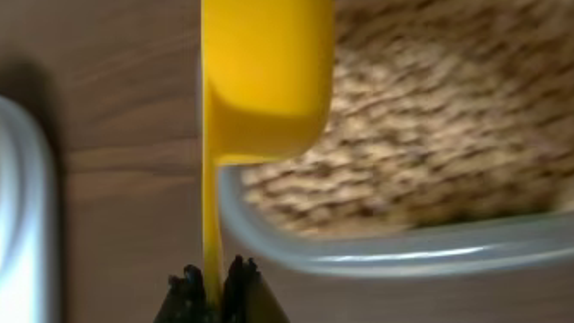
### does the spot at pixel (64,234) sit closer to the lens than the spot at pixel (298,222) does
Yes or no?
no

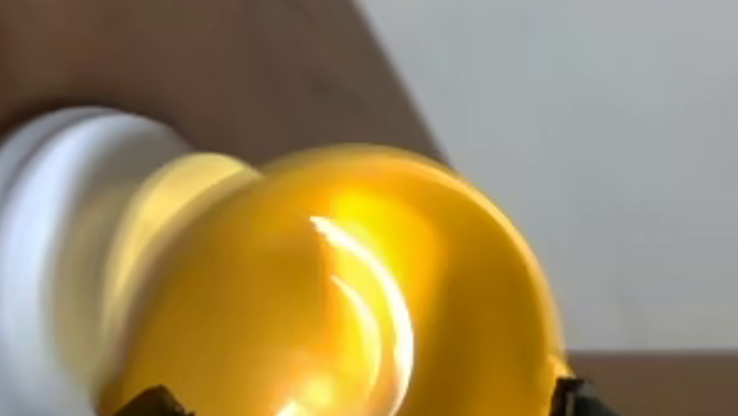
### does the spot at pixel (581,141) sit closer to the lens than the spot at pixel (72,289) does
Yes or no?
no

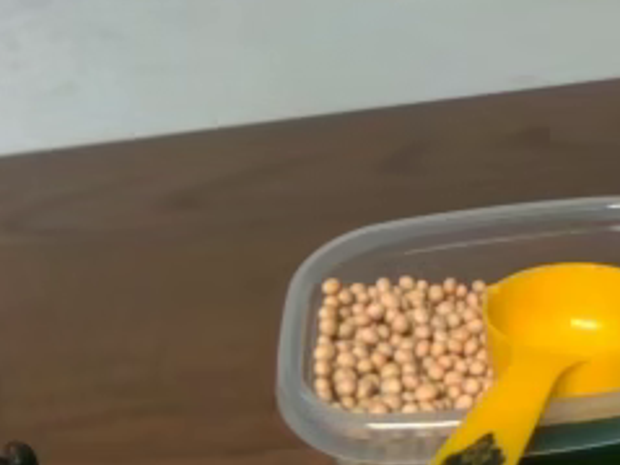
### does the spot at pixel (442,232) sit closer to the lens than the spot at pixel (533,164) does
Yes or no?
yes

